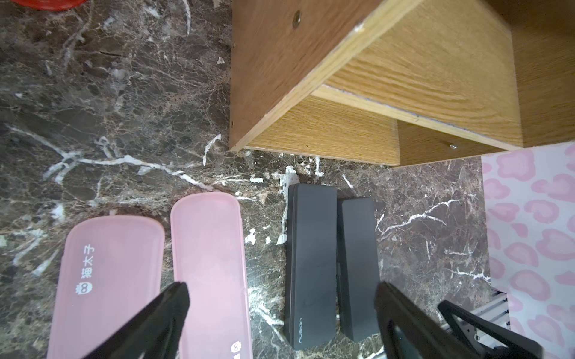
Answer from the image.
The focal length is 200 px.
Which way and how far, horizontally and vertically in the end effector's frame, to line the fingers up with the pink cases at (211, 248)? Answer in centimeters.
7.5 left and 7.4 down

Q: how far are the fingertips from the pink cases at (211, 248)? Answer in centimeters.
14.6

